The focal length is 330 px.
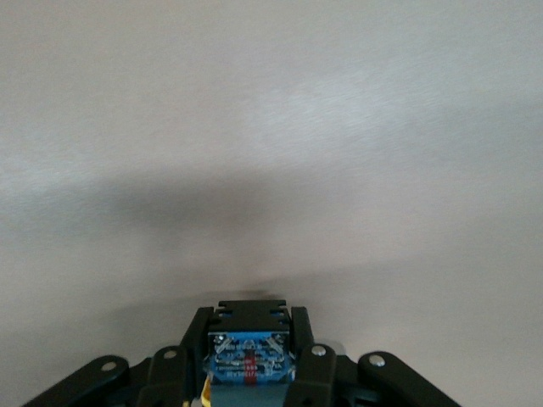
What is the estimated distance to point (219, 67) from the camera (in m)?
0.16

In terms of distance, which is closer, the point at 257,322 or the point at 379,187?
the point at 257,322

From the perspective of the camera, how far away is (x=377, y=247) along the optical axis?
0.562 feet

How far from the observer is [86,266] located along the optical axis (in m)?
0.17

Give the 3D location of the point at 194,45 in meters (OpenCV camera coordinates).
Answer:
(-0.037, -0.076, 0.155)

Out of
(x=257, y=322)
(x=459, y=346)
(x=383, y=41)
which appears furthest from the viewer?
(x=459, y=346)

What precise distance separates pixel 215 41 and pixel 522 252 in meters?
0.19

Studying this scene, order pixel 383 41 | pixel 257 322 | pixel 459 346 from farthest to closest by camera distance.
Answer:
pixel 459 346
pixel 383 41
pixel 257 322

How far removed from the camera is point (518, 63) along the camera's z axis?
0.16m

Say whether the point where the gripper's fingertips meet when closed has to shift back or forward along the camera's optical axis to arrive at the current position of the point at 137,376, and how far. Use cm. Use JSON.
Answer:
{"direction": "back", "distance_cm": 5.3}

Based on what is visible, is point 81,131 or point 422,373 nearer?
point 81,131

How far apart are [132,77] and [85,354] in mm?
148

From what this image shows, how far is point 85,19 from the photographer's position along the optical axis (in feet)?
0.50

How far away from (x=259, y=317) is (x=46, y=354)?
12.8 centimetres

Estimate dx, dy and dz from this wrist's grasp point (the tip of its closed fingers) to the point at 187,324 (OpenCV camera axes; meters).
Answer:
(-0.036, 0.004, 0.012)

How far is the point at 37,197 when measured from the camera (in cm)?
16.4

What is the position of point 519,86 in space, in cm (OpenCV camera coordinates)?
(12.1, -5.8, 16.1)

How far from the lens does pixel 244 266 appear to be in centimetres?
17.2

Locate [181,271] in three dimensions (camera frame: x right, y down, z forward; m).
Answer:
(-0.048, 0.035, 0.171)

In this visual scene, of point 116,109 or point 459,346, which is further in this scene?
point 459,346

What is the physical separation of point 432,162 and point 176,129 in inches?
5.06

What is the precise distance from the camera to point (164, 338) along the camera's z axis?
0.579 feet

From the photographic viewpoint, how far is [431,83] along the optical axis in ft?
0.52

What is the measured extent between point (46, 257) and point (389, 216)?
0.588ft

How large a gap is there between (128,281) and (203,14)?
0.453ft

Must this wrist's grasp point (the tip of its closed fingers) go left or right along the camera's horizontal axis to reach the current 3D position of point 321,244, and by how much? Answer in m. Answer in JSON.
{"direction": "right", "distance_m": 0.036}

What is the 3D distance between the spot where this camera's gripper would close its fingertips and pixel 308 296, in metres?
0.03
